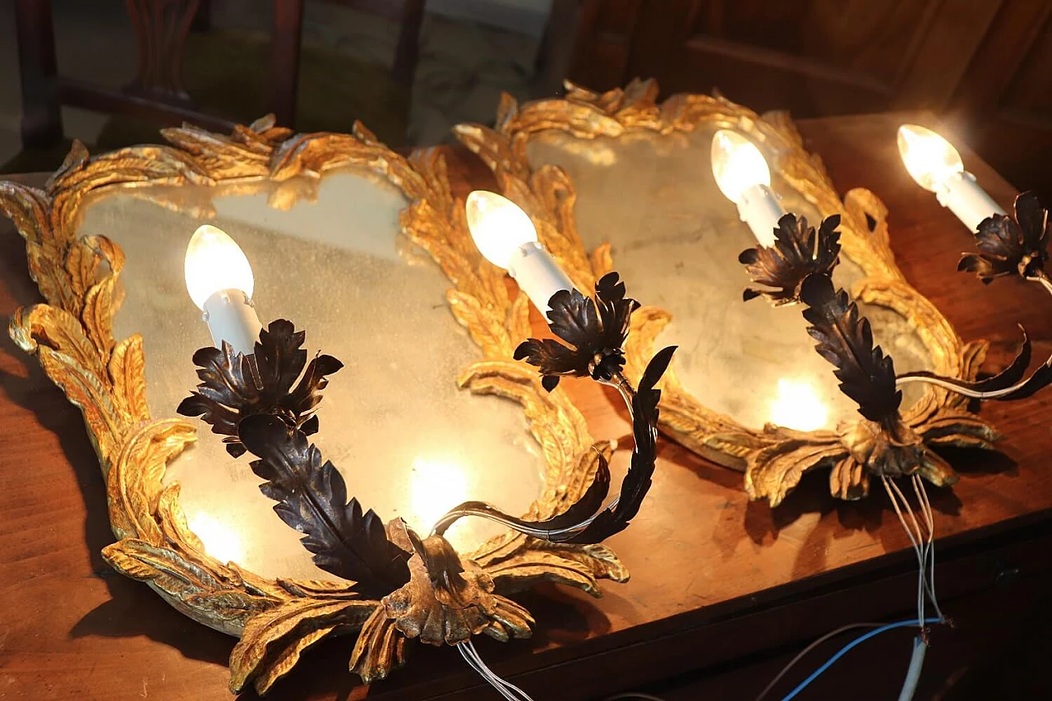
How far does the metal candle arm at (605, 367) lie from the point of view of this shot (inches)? 31.4 inches
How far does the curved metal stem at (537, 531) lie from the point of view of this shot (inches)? 31.0 inches
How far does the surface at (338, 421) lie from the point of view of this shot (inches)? 34.6 inches
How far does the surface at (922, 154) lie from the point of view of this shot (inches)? 40.9 inches
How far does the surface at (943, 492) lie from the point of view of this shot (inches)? 37.1 inches
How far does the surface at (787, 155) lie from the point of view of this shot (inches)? 45.2 inches
